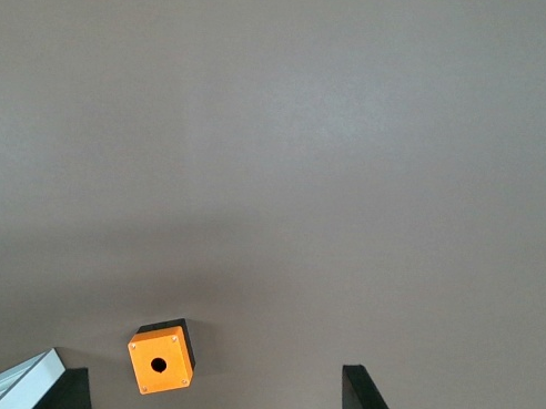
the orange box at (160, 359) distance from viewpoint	59.9 centimetres
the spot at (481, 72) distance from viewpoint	60.5 centimetres
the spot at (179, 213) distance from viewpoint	61.9 centimetres
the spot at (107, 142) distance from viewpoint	60.5 centimetres
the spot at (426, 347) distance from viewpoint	65.1 centimetres
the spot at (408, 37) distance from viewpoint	59.7 centimetres
